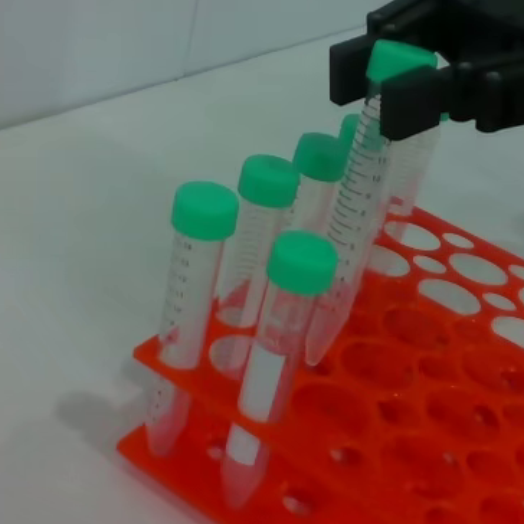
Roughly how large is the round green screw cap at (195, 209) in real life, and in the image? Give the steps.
Real size ~ 1.9 cm
Endpoints: (172, 205), (236, 216)
Size in the image = sqrt((236 - 172)**2 + (216 - 205)**2) = 65 px
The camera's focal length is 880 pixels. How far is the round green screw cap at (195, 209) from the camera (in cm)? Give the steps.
Depth = focal length * real size / size in the image = 880 * 1.9 / 65 = 25.7 cm
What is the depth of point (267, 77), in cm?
69.1
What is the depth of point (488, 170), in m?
0.639
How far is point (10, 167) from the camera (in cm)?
46.9
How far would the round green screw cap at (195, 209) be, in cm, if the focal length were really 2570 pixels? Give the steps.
Depth = focal length * real size / size in the image = 2570 * 1.9 / 65 = 75.1 cm
